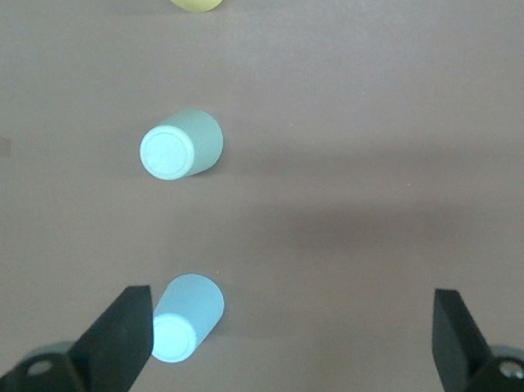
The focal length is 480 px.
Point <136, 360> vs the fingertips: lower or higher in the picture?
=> lower
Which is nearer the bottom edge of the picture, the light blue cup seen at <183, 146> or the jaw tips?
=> the jaw tips
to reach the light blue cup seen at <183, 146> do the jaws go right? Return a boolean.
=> false
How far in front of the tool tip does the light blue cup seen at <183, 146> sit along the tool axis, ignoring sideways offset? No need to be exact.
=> 32 cm
